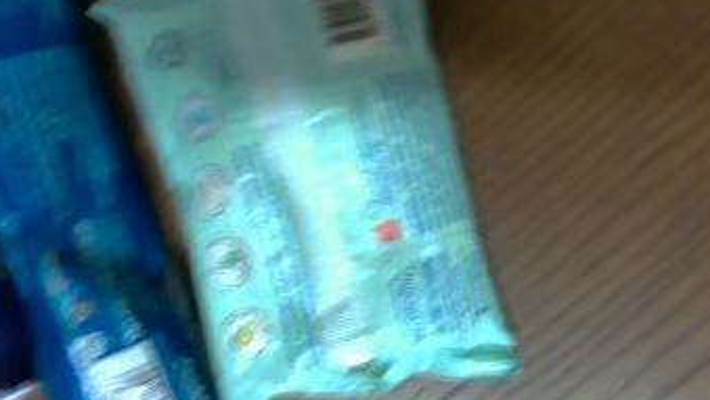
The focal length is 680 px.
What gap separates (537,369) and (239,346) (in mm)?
86

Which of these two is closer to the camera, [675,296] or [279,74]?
[279,74]

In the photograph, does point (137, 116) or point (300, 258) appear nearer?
point (300, 258)

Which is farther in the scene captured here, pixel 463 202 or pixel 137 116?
pixel 137 116

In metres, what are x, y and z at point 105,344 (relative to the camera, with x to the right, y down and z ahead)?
(-0.065, 0.038, 0.174)

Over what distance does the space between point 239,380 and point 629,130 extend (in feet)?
0.406

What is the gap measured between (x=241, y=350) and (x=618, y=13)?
13.2cm

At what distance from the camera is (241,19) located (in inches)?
6.68

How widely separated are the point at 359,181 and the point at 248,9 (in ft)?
0.164

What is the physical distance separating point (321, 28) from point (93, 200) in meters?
0.075

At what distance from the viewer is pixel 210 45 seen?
17.0 cm

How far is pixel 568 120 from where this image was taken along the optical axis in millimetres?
187

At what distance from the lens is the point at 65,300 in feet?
0.566

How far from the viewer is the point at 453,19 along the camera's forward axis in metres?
0.188

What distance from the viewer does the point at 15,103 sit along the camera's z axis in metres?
0.174

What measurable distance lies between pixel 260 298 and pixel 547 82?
0.315 ft

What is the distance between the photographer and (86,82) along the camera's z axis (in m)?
0.184

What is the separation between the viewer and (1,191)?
173mm

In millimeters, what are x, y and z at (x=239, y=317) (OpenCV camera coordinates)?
(-29, 30, 172)

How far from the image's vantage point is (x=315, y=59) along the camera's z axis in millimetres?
168

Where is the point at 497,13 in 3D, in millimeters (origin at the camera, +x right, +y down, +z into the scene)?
(38, -50, 186)
